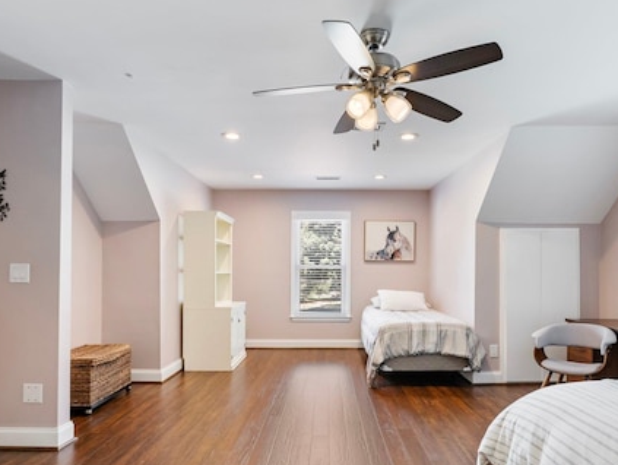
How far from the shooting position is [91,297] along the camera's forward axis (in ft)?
15.9

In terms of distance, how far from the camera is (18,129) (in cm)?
332

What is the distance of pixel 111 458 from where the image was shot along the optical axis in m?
2.91

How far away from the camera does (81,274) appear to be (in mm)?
4729

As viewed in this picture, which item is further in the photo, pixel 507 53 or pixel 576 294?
pixel 576 294

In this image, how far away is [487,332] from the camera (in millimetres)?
4751

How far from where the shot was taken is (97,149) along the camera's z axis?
447 centimetres

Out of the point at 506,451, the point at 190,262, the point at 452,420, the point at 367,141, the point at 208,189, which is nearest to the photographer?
the point at 506,451

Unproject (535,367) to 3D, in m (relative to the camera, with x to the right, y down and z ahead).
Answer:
(2.41, 1.44, 4.71)

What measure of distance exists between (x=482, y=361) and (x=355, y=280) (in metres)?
2.66

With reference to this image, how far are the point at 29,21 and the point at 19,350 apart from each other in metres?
2.03

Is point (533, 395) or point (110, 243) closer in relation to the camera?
point (533, 395)

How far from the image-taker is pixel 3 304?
3.20 meters

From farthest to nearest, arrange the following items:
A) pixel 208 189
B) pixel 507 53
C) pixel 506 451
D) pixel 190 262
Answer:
1. pixel 208 189
2. pixel 190 262
3. pixel 507 53
4. pixel 506 451

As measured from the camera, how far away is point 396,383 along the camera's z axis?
15.9ft

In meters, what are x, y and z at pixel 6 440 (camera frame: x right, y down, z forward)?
(-2.01, 1.40, 3.10)

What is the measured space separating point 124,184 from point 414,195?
13.7 ft

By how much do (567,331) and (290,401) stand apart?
2564 millimetres

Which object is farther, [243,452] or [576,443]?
[243,452]

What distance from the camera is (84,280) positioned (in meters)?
4.77

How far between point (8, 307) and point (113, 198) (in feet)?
6.13

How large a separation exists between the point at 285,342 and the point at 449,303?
254 cm

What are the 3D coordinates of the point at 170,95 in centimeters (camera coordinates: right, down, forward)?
(-99, -97, 353)
